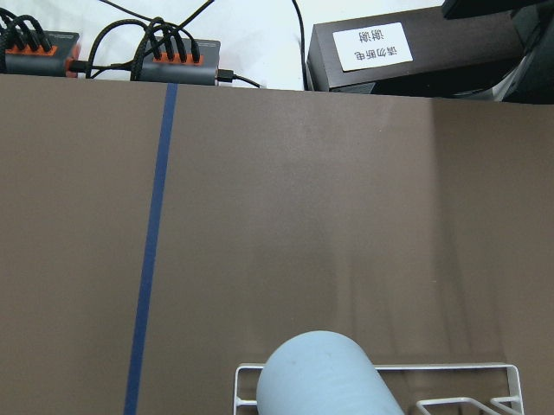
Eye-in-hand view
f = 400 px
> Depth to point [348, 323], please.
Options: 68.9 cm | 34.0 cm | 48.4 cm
34.0 cm
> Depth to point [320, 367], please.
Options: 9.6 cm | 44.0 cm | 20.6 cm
20.6 cm
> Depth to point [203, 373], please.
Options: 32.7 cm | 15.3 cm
32.7 cm
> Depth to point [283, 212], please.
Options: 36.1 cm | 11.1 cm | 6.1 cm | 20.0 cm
36.1 cm
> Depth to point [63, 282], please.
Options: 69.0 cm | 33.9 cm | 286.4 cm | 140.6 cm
33.9 cm
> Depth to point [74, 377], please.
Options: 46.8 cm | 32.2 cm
32.2 cm
